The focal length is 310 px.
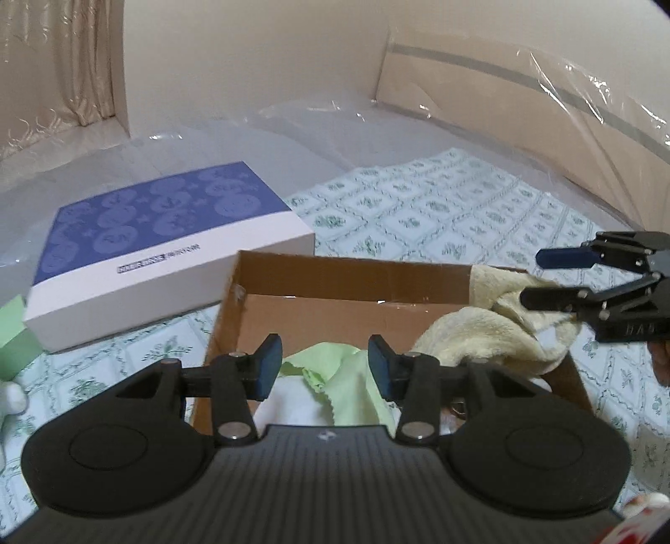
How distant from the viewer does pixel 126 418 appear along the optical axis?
0.182ft

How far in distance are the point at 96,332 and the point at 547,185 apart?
3.757 feet

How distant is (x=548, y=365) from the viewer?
199mm

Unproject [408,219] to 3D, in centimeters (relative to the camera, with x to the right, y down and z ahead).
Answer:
(13.5, -7.4, 49.5)

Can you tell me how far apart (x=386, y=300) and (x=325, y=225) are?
17.2 centimetres

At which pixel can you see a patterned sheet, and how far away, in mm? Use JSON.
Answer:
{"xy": [440, 209], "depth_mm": 534}

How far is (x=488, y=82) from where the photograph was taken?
101.4 cm

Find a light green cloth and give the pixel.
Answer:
(335, 376)

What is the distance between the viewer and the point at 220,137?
78.8 centimetres

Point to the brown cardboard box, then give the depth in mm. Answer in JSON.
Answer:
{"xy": [356, 274], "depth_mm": 323}

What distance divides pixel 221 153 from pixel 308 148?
21.4 centimetres

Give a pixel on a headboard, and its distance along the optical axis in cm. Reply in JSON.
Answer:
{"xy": [523, 109], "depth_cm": 95.2}

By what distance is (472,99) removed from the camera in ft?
3.61

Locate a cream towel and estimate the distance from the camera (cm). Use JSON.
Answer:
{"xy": [490, 334], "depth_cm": 22.4}

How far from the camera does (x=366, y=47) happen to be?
1234mm

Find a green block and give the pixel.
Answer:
(16, 339)

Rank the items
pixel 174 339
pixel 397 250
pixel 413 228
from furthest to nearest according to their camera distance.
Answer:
pixel 413 228, pixel 397 250, pixel 174 339

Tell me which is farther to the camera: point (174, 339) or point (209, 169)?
point (209, 169)

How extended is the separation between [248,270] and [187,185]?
218 millimetres

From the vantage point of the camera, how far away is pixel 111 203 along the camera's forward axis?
385 mm

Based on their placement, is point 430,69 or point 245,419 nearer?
point 245,419

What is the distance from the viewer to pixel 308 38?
103.8cm

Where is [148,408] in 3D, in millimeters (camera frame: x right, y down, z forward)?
(-43, 35, 61)
